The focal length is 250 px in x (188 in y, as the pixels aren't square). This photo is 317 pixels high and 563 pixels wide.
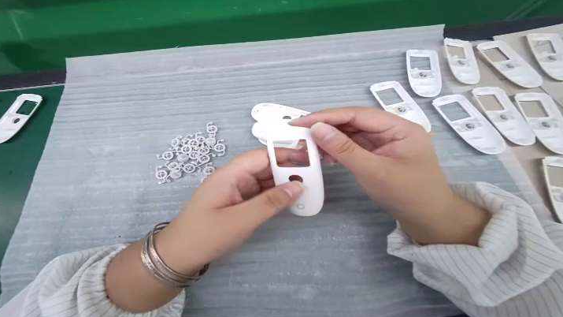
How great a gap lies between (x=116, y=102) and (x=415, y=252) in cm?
36.5

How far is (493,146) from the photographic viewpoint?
293mm

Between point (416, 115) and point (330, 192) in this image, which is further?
point (416, 115)

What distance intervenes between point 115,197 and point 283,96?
25.1 cm

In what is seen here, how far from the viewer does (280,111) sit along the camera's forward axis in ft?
0.929

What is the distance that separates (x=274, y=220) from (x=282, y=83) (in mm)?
214

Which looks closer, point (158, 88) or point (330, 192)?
point (330, 192)

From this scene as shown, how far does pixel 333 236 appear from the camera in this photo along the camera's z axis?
24.9 centimetres

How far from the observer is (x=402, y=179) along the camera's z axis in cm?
17.1

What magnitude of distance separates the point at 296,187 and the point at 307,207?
26 mm

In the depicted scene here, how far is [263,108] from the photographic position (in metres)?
0.285

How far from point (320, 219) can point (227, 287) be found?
0.384 feet

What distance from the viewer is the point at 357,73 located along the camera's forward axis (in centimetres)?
31.6

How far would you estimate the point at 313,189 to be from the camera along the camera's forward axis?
19.1 cm

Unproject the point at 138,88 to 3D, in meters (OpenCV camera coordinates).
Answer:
(-0.191, -0.123, 0.292)

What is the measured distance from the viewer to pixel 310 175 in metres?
0.186

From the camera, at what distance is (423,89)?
308mm

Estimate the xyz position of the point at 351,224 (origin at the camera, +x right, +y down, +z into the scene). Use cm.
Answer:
(6.2, 7.8, 25.2)

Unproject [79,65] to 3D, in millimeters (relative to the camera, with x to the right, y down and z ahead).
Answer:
(-280, -168, 284)

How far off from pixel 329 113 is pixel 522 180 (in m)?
0.249
